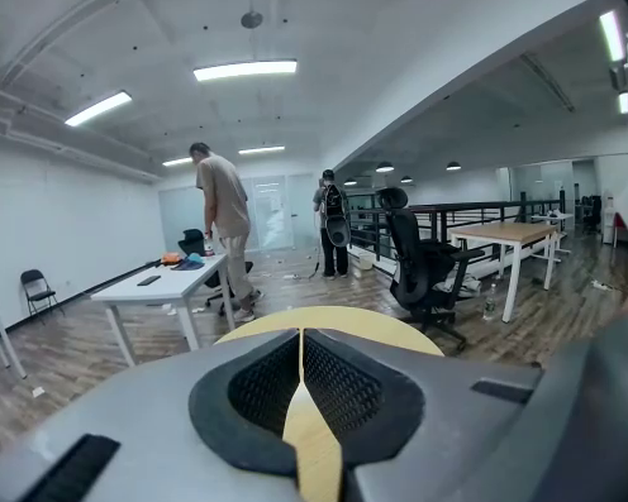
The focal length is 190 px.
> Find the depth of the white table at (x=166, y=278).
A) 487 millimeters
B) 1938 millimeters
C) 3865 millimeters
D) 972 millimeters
D
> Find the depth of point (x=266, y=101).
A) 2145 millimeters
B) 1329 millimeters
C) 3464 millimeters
C
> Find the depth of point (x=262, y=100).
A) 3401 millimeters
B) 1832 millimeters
A
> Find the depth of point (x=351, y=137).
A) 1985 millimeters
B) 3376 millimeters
B
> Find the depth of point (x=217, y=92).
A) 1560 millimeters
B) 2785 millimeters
B
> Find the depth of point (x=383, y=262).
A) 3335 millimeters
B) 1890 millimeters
A
